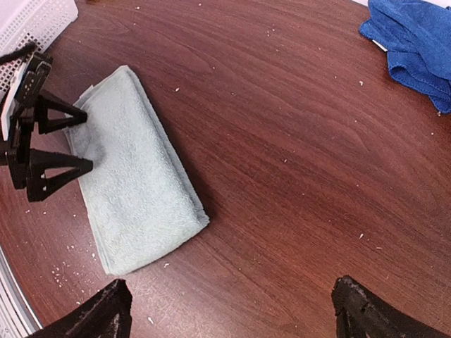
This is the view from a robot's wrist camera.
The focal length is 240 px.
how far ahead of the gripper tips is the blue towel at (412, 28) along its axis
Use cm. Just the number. 19
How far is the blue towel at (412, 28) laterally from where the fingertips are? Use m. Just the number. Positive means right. 0.22
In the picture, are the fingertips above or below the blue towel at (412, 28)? below
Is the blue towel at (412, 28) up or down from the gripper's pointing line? up
